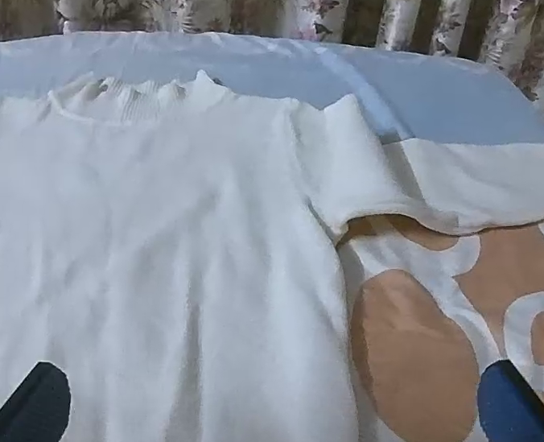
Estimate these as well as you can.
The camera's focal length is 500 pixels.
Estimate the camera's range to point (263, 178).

40 centimeters

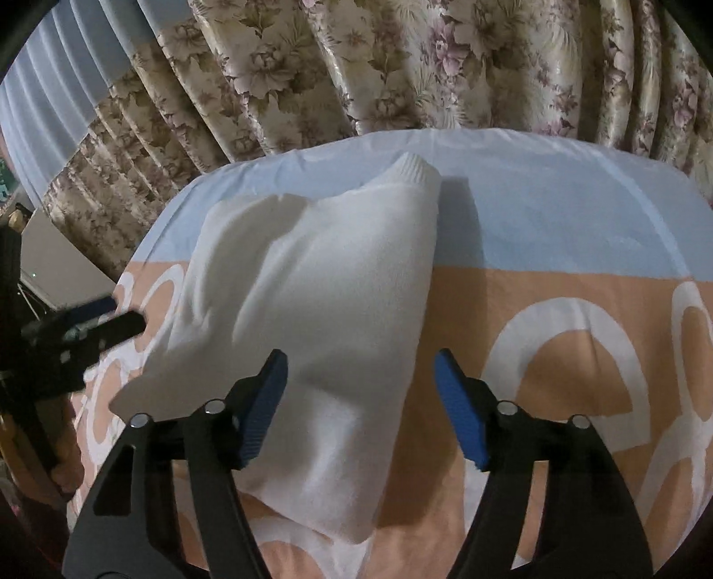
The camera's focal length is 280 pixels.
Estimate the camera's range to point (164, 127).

59 centimeters

